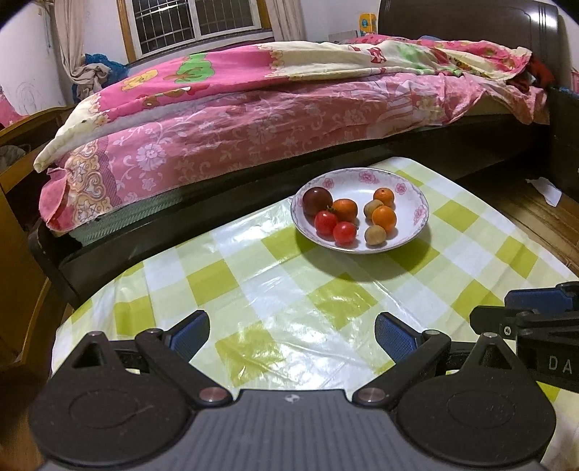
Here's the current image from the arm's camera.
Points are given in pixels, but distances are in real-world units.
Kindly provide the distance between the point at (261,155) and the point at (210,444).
Approximately 15.6 in.
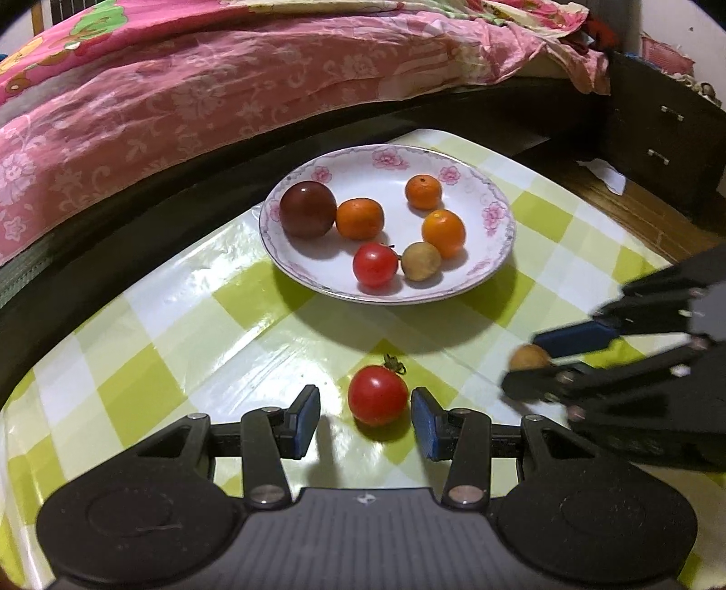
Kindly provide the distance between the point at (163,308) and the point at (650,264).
Approximately 16.8 in.
